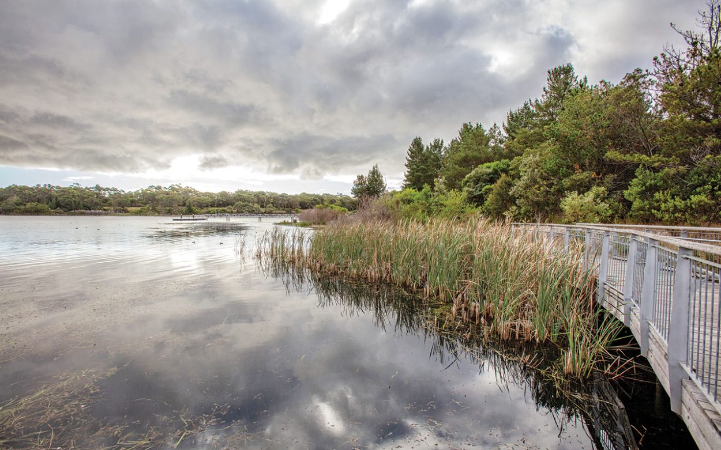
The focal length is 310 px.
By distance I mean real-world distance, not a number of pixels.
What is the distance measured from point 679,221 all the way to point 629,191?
75.3 inches

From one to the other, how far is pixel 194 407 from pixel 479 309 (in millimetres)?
4726

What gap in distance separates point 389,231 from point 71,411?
25.9 feet

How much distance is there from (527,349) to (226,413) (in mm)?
4240

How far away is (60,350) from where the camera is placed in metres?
4.79

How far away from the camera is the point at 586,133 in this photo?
1414 cm

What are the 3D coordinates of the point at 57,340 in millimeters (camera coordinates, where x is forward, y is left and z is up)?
(5121, 4978, -1908)

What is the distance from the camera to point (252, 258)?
1409 centimetres

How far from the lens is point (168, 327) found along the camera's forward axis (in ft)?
19.1

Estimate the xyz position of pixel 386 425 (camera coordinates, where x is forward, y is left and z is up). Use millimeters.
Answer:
(3156, -266, -2036)

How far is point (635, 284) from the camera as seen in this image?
4371 mm

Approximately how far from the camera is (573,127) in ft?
47.5

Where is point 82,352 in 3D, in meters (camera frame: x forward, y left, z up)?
(4.73, 4.22, -1.94)

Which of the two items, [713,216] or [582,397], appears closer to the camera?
[582,397]

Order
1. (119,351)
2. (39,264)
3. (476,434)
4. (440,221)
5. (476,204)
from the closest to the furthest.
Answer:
1. (476,434)
2. (119,351)
3. (440,221)
4. (39,264)
5. (476,204)

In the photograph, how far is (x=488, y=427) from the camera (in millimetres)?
3135

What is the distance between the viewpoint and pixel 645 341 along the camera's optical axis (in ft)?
11.2

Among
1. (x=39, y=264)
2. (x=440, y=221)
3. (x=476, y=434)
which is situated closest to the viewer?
(x=476, y=434)

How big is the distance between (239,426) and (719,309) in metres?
3.85

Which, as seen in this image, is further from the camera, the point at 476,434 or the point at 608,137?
the point at 608,137

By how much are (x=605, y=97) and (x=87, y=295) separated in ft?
67.9

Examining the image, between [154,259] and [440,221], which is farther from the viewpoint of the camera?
[154,259]

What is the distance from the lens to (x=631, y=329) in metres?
4.09
